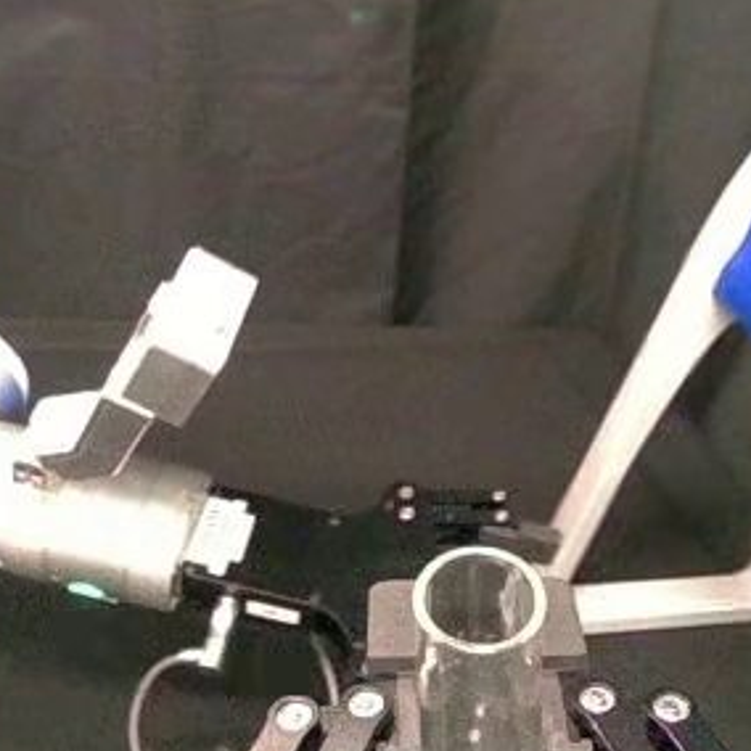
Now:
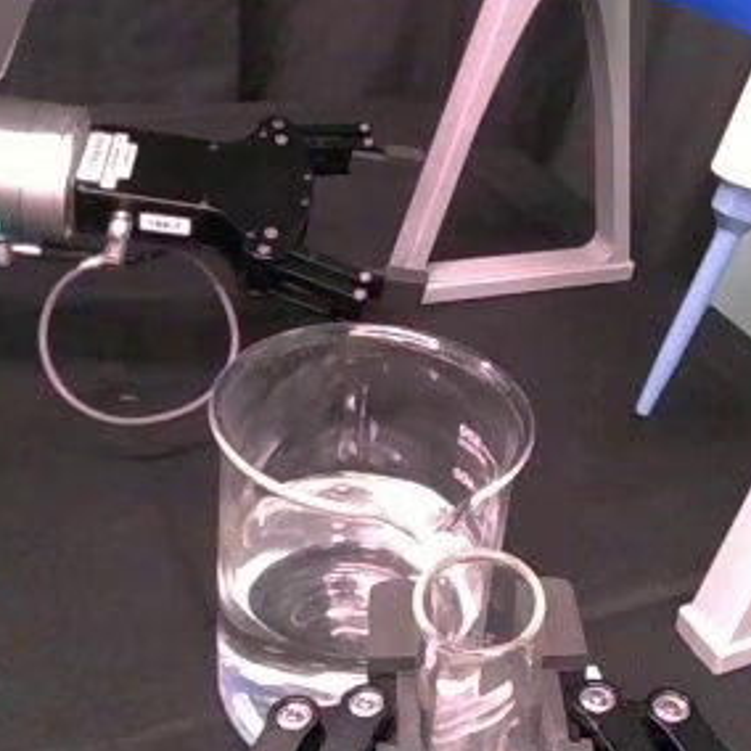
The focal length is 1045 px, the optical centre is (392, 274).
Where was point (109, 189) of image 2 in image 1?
[217, 575]
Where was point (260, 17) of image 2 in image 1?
[421, 243]
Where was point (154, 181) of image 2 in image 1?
[267, 563]
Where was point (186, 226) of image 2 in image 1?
[294, 617]
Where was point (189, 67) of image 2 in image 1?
[344, 289]
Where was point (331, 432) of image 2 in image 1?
out of view
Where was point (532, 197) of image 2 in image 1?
[688, 480]
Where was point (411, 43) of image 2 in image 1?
[576, 275]
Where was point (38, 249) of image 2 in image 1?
[147, 600]
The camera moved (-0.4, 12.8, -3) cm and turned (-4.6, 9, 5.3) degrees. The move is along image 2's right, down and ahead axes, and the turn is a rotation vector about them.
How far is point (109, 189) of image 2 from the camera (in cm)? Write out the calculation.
Match in image 1: (217, 575)
Lens distortion: small
With the camera's turn undone = (217, 575) rotated by (4.6, -9, -5.3) degrees = (74, 518)
Shift in y = 518 - 189 = 329 px
Pixels from centre = 518 - 274 = 244 px
Depth = (focal length * move down - pixels from centre * move ahead) / shift = (1045 * 12.8 - 244 * (-3)) / 329 = (13376 - (-732)) / 329 = 14108 / 329 = 42.9 cm
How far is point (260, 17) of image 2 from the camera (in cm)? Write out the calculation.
Match in image 1: (421, 243)
Lens distortion: small
With the camera's turn undone = (421, 243) rotated by (4.6, -9, -5.3) degrees = (249, 163)
Shift in y = 163 - 17 = 146 px
Pixels from centre = 163 - 274 = -111 px
Depth = (focal length * move down - pixels from centre * move ahead) / shift = (1045 * 12.8 - (-111) * (-3)) / 146 = (13376 - 333) / 146 = 13043 / 146 = 89.3 cm
